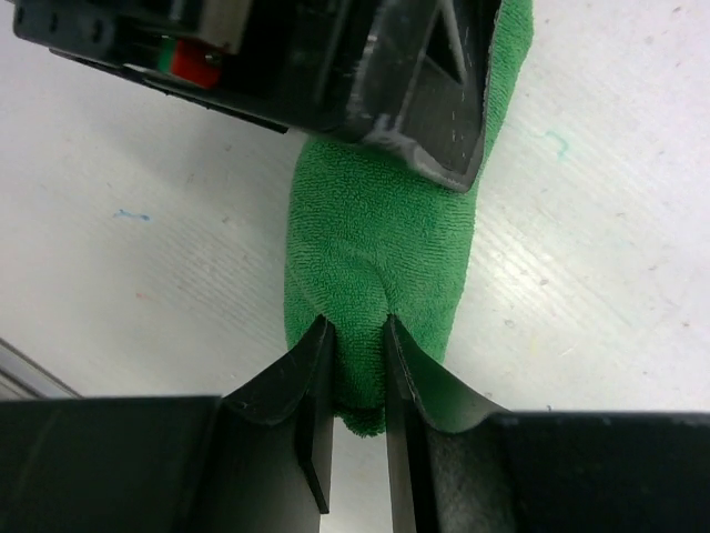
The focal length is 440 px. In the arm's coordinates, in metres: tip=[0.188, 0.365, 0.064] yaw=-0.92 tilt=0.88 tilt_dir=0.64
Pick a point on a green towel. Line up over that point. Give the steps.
Green towel: pixel (378, 247)
Going straight down, the gripper lands at: (359, 326)
Offset right in the picture ≈ 0.005 m
Offset up in the picture ≈ 0.026 m
Picture right, in the arm's axes = (cos(yaw), sin(yaw)) = (cos(-0.92), sin(-0.92)) = (0.606, -0.796)
Picture up, in the arm's axes = (-sin(yaw), cos(yaw)) = (0.796, 0.606)
Move = offset right * picture right + offset up * picture up = 0.005 * (0.606, -0.796) + 0.026 * (0.796, 0.606) = (0.024, 0.012) m
New position = tip + move = (0.188, 0.365) + (0.024, 0.012) = (0.212, 0.377) m
Length of the move = sqrt(0.024^2 + 0.012^2) = 0.027 m
Lined up before moving (within 0.02 m)? 0.027 >= 0.02, so no
